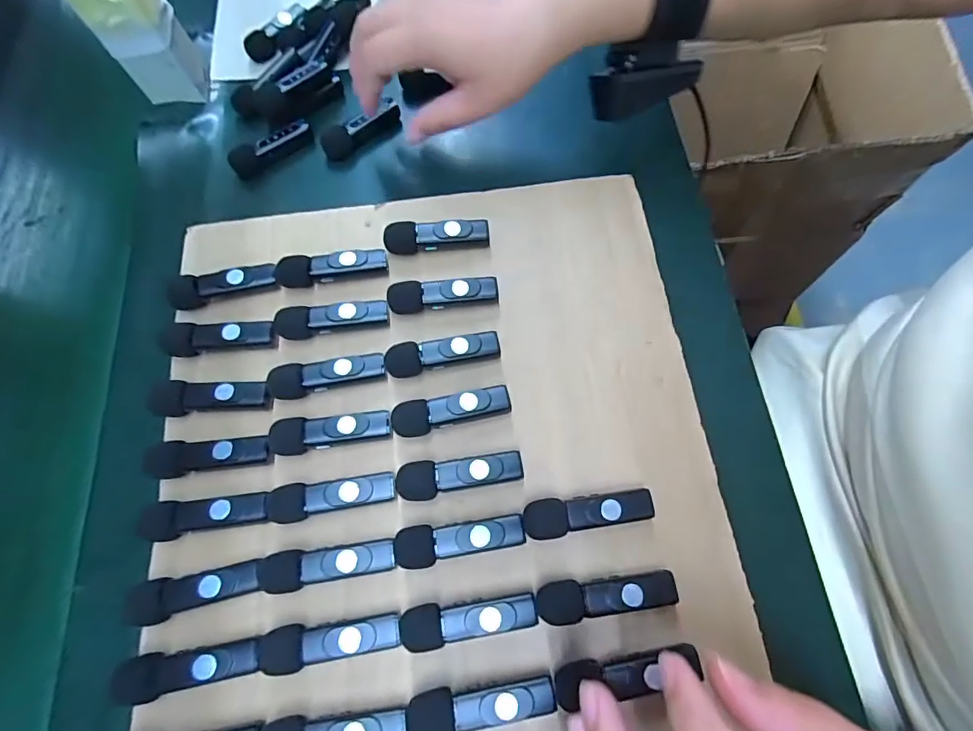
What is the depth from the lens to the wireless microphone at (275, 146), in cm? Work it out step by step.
Edges: (232, 168), (311, 128)
Real size across the line of sight ~ 6.6 cm
Size in pixels = sqrt((311 - 232)**2 + (168 - 128)**2) = 89 px
Focal length ~ 480 px
Distance = focal length * real size / size in pixels = 480 * 6.6 / 89 = 35.6 cm
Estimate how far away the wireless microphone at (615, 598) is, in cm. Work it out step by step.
Edges: (535, 607), (676, 587)
Real size across the line of sight ~ 6.9 cm
Size in pixels = sqrt((676 - 535)**2 + (607 - 587)**2) = 142 px
Distance = focal length * real size / size in pixels = 480 * 6.9 / 142 = 23.3 cm
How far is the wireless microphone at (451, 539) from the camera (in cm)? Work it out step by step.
Edges: (393, 550), (525, 533)
Real size across the line of sight ~ 6.7 cm
Size in pixels = sqrt((525 - 393)**2 + (550 - 533)**2) = 133 px
Distance = focal length * real size / size in pixels = 480 * 6.7 / 133 = 24.2 cm
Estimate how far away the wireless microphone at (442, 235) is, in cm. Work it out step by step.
Edges: (383, 239), (489, 234)
Real size across the line of sight ~ 6.6 cm
Size in pixels = sqrt((489 - 383)**2 + (239 - 234)**2) = 106 px
Distance = focal length * real size / size in pixels = 480 * 6.6 / 106 = 29.9 cm
